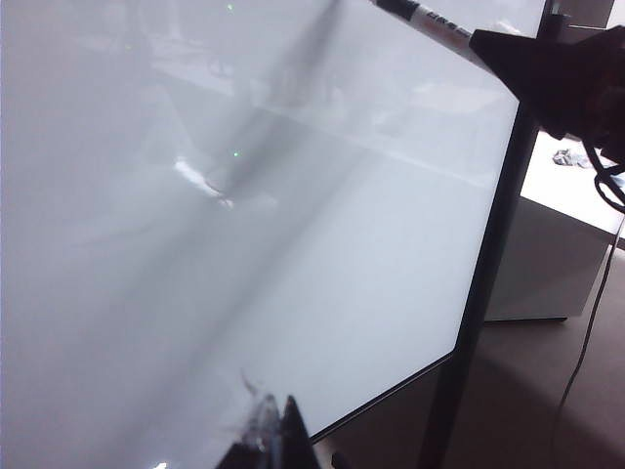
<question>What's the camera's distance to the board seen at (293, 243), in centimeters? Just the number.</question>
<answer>39.7</answer>
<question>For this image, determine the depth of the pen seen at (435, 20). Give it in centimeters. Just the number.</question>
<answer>29.3</answer>
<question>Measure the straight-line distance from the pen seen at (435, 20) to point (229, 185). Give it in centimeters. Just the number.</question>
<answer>18.1</answer>
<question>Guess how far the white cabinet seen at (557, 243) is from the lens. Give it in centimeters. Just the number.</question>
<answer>177.8</answer>
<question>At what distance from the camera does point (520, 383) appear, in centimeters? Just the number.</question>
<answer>159.2</answer>
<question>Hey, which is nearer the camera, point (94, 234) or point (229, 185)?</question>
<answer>point (94, 234)</answer>
